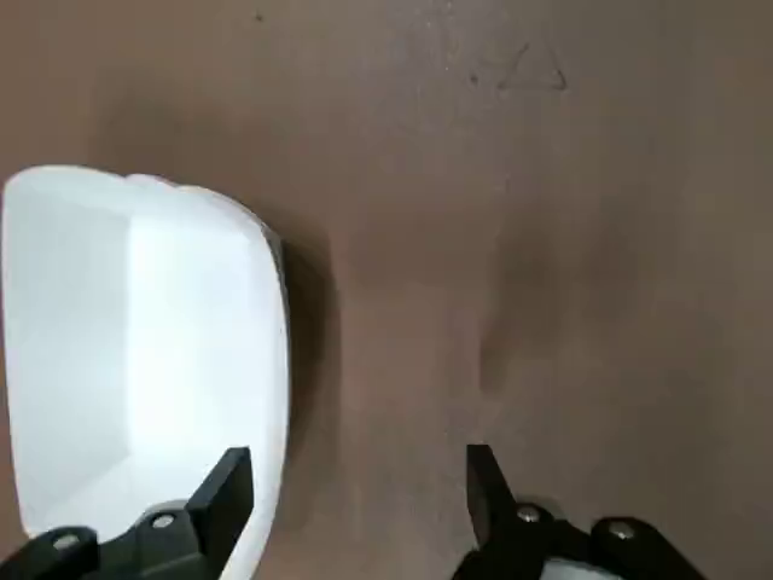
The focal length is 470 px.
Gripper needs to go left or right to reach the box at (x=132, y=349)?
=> left
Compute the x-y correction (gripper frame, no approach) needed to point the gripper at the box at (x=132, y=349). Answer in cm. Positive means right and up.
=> (-10.3, 2.4)
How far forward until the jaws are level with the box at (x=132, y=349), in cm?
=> 5.0
